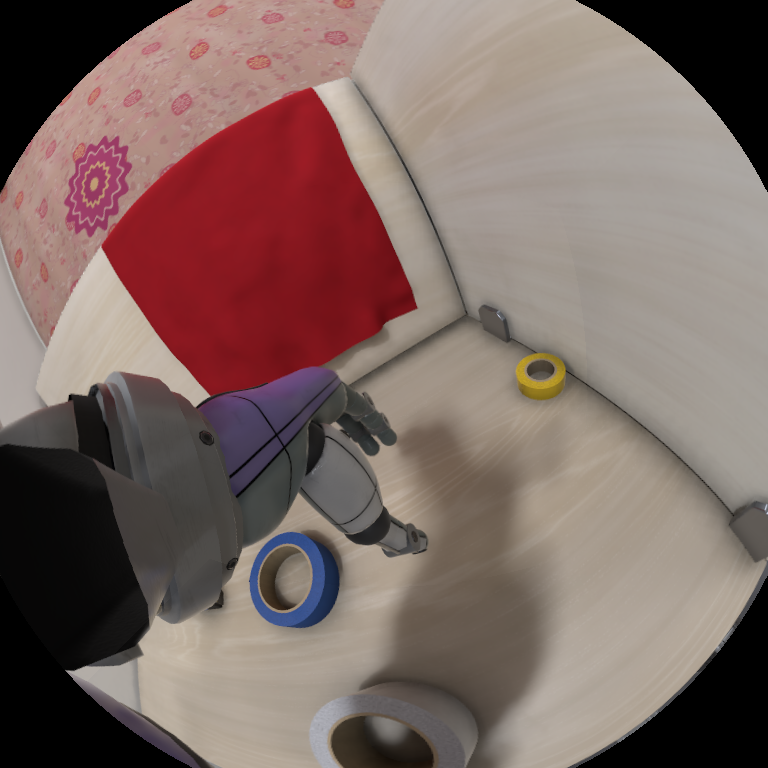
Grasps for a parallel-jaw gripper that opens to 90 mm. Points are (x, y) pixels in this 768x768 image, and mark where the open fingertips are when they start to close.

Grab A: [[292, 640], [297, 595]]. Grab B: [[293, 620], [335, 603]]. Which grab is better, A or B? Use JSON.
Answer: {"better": "A", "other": "too_narrow"}

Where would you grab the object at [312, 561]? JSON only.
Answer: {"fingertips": [[282, 633], [290, 601]]}

